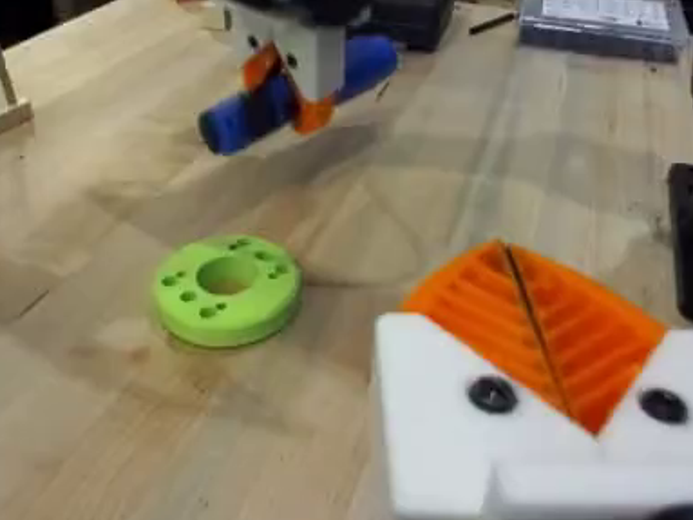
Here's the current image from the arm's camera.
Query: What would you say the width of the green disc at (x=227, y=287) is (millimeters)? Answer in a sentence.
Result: Edge to edge, the green disc at (x=227, y=287) spans 86 millimeters.
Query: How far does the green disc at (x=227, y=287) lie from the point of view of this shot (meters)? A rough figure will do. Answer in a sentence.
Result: The z-distance from the camera to the green disc at (x=227, y=287) is 0.42 meters.
